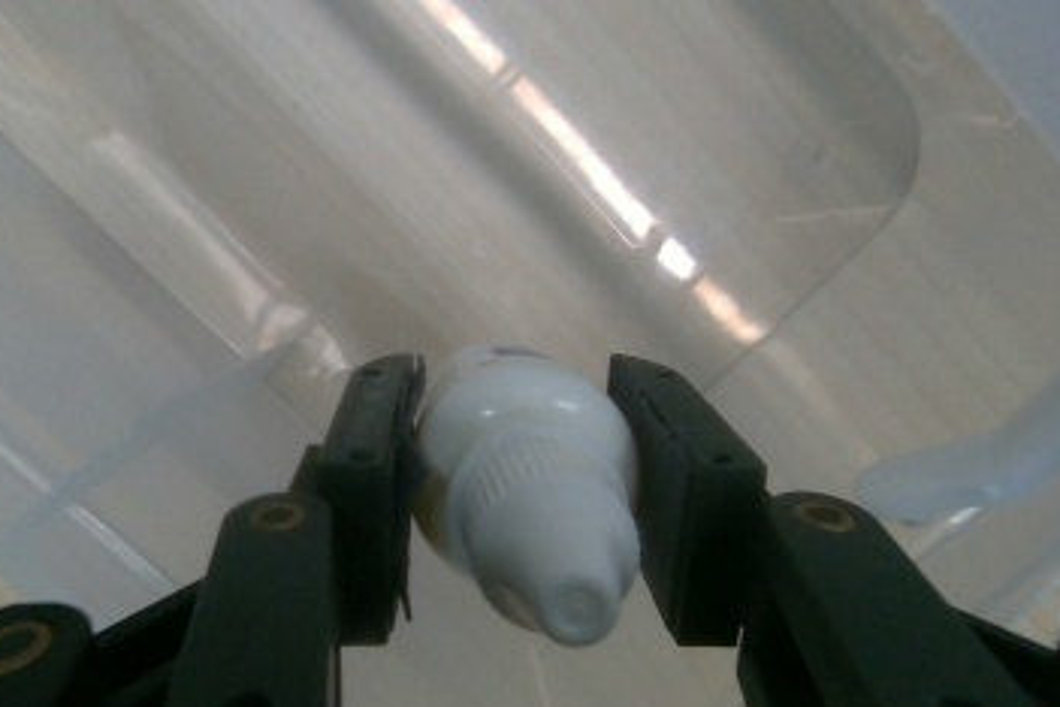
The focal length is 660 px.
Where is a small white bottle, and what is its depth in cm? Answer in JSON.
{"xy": [526, 493], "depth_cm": 7.3}
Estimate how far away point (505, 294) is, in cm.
18.1
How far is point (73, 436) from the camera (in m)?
0.191
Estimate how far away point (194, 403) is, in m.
0.189
